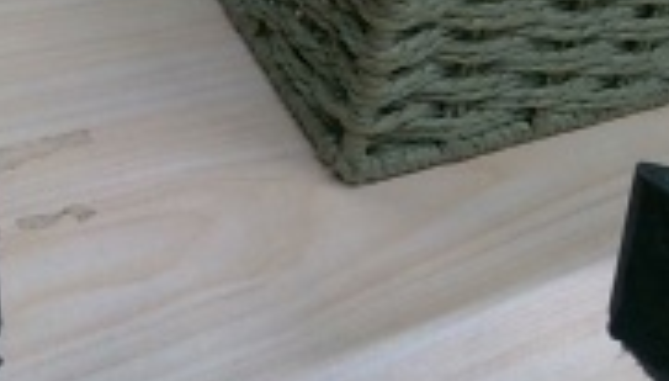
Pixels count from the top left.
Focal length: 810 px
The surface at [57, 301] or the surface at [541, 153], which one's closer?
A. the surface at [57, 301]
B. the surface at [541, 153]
A.
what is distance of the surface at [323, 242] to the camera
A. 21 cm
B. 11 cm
A.
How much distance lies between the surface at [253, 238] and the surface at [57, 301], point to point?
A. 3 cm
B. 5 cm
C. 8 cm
B.
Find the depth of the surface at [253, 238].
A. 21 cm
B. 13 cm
A.
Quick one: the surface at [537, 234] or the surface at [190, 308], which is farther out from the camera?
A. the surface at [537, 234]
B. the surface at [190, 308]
A.
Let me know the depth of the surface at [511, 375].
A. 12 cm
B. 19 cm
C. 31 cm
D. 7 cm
B.
